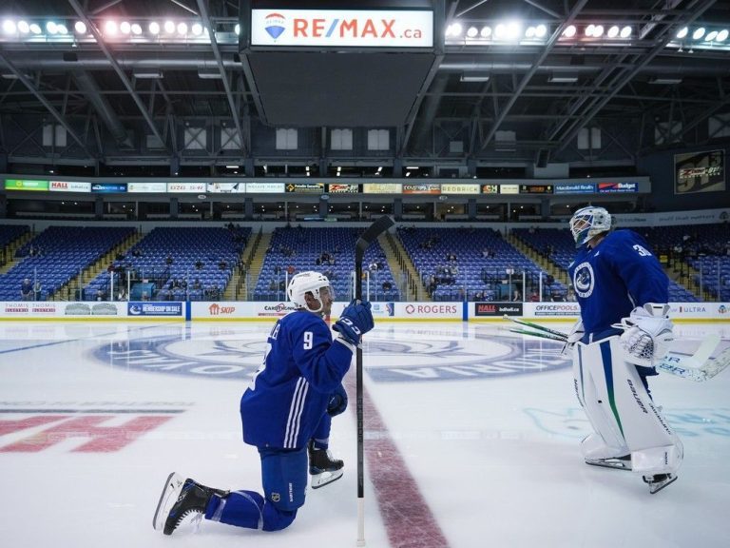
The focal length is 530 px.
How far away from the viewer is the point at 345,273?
19875mm

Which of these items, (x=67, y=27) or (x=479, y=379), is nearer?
(x=479, y=379)

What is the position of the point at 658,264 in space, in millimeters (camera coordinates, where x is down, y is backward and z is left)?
(-50, -2906, -1619)

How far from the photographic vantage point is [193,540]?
2.38 m

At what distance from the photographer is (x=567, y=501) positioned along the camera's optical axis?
2.83 metres

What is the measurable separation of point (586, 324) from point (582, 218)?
0.69m

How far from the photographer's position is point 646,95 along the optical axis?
84.1 feet

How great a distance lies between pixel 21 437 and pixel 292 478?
9.16 ft

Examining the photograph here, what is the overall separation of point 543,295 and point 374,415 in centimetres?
1435

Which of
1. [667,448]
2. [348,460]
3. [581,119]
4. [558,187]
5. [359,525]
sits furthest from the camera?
[558,187]

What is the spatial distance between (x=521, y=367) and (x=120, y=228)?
991 inches

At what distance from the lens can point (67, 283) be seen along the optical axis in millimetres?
19125

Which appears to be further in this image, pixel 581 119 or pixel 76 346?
pixel 581 119

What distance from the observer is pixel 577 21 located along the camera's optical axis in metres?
15.8

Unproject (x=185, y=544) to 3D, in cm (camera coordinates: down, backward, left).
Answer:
(120, -234, 80)

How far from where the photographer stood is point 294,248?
84.1ft

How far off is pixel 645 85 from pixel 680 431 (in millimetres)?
25174

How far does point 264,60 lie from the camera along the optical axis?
1287cm

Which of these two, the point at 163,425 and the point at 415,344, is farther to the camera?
the point at 415,344

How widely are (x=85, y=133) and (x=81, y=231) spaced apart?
4852 mm

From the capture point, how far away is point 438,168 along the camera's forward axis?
28344 mm

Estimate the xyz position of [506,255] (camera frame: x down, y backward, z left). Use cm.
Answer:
(-87, -2472, -663)

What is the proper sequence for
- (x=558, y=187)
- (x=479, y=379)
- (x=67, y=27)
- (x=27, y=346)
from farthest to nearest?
(x=558, y=187)
(x=67, y=27)
(x=27, y=346)
(x=479, y=379)
